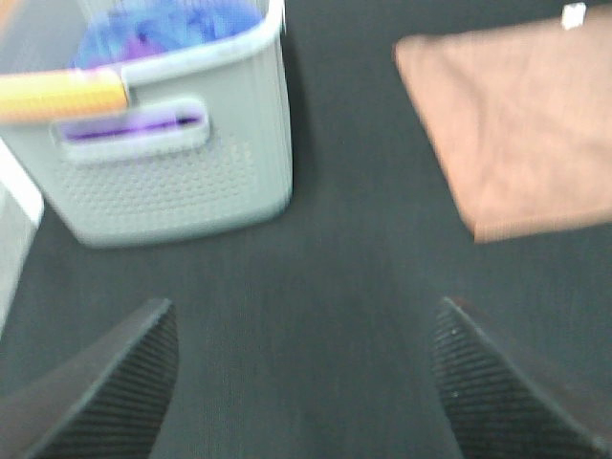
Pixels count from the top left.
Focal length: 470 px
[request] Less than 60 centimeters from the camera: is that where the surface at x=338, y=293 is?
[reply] yes
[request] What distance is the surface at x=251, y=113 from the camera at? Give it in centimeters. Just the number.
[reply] 37.8
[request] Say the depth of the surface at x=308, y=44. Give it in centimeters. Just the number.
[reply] 69.2
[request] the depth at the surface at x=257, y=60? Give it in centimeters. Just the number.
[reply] 34.3
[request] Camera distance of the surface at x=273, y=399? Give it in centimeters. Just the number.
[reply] 36.7
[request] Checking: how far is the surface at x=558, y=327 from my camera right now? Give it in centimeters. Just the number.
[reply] 38.2
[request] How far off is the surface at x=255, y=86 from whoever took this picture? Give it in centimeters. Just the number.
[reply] 35.9
